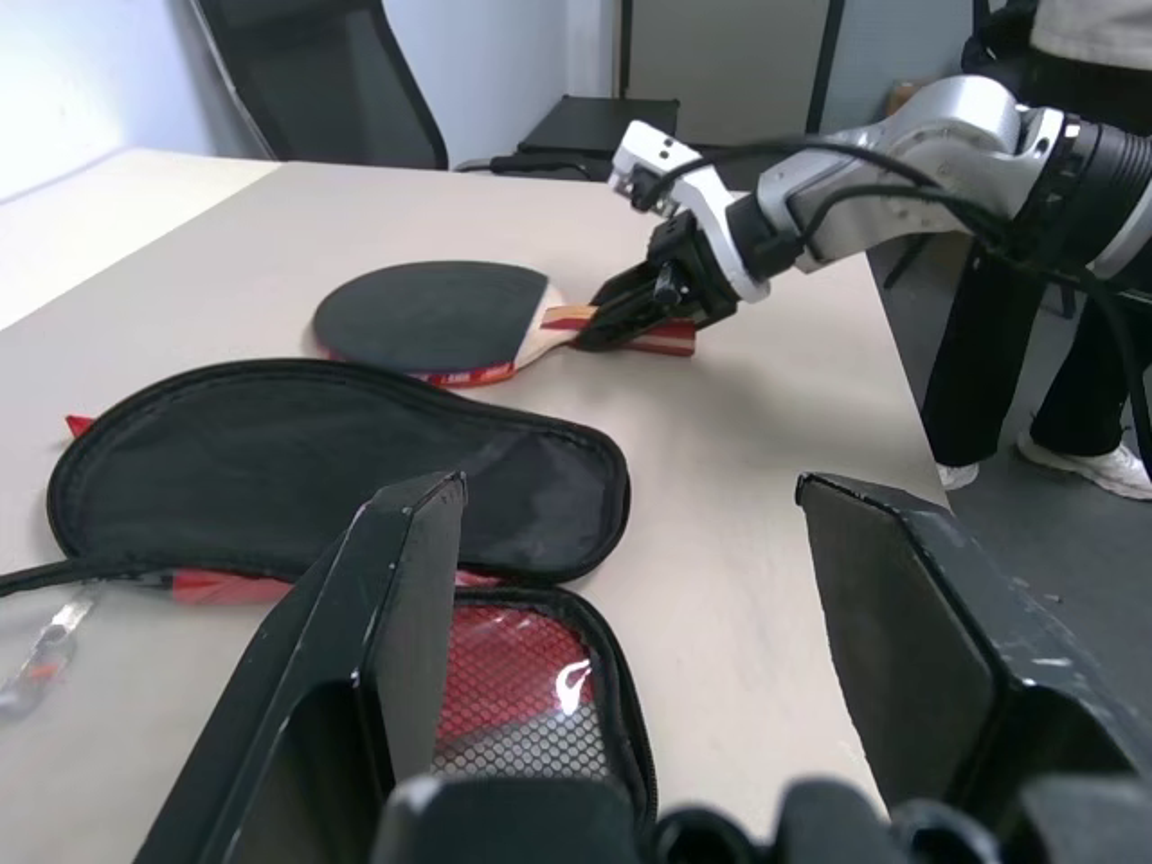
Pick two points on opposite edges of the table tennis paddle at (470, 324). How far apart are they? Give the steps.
Actual size ~ 17.4 cm
Endpoints: (314, 324), (585, 324)
Apparent size = 585 - 314 = 271 px
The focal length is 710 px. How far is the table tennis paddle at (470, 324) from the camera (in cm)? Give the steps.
Depth = focal length * actual size / apparent size = 710 * 17.4 / 271 = 45.6 cm
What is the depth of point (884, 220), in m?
0.341
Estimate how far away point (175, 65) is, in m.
0.865
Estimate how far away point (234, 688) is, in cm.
6.1
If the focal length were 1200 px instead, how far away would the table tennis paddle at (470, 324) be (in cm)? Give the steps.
Depth = focal length * actual size / apparent size = 1200 * 17.4 / 271 = 77.0 cm
